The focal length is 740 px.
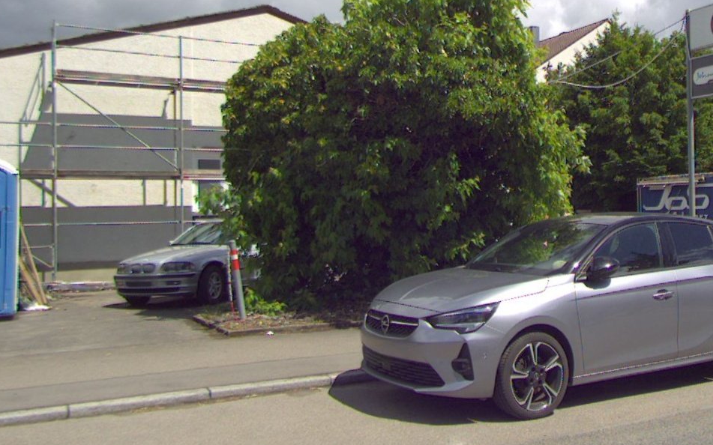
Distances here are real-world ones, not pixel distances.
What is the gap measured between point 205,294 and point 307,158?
3.73 meters

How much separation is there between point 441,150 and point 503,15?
1764 millimetres

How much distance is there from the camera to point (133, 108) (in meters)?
17.8

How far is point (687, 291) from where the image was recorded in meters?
5.87

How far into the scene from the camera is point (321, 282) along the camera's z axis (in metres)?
10.3

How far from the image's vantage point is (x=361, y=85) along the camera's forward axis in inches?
343

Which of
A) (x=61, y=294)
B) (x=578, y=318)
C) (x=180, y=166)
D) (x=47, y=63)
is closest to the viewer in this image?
(x=578, y=318)

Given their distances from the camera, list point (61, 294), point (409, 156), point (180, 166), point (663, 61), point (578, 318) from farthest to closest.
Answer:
point (663, 61), point (180, 166), point (61, 294), point (409, 156), point (578, 318)

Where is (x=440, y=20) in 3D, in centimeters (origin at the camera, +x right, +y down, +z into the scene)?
(100, -230, 860)

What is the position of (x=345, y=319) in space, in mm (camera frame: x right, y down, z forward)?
(-111, 1119, 9042)

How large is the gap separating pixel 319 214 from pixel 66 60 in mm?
10177

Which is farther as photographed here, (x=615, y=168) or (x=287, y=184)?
(x=615, y=168)

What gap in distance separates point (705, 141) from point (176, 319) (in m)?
23.4

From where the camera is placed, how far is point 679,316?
588cm

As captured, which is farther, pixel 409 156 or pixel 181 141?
pixel 181 141

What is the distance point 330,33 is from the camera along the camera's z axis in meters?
9.29

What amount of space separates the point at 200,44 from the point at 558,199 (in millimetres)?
11355

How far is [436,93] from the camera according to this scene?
26.5 ft

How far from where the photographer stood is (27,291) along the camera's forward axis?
13.4 meters

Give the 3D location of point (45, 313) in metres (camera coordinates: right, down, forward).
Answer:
(-4.42, 1.24, 11.39)

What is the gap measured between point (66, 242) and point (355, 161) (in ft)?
34.2

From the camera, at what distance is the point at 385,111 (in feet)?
29.7

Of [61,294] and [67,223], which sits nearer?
[61,294]
